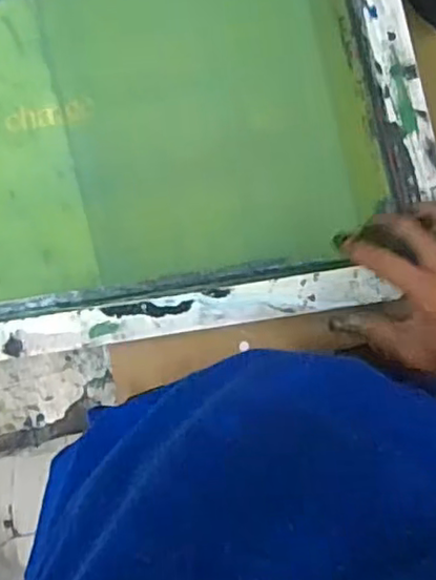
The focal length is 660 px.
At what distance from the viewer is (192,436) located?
1.219ft

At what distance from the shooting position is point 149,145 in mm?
545

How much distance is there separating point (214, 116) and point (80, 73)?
120 mm

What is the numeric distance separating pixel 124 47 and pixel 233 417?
1.060 ft

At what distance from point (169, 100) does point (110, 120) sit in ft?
0.173

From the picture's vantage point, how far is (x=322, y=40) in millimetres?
525

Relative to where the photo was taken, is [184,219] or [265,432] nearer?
[265,432]

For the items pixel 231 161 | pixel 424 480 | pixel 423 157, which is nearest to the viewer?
pixel 424 480

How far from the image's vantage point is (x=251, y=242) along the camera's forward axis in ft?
1.804

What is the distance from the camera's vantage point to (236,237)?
550mm

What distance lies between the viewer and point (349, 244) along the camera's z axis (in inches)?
18.93

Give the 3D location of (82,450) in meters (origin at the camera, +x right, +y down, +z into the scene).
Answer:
(-0.089, 0.102, 0.449)

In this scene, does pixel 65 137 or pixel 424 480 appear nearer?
pixel 424 480

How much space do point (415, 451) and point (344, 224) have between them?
219 millimetres

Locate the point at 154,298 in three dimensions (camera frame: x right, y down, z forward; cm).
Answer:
(-5.0, 0.5, 52.1)

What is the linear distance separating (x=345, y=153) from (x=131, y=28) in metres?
0.208

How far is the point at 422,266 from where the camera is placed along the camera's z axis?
0.455 m

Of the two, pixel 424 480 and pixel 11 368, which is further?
pixel 11 368

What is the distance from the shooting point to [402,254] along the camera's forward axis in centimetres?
46.1

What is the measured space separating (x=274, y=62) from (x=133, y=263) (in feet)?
0.676

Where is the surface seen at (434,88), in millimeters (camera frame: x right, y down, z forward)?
(190, -177, 567)

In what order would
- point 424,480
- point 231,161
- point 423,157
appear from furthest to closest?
point 231,161 → point 423,157 → point 424,480

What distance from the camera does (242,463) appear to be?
13.57 inches
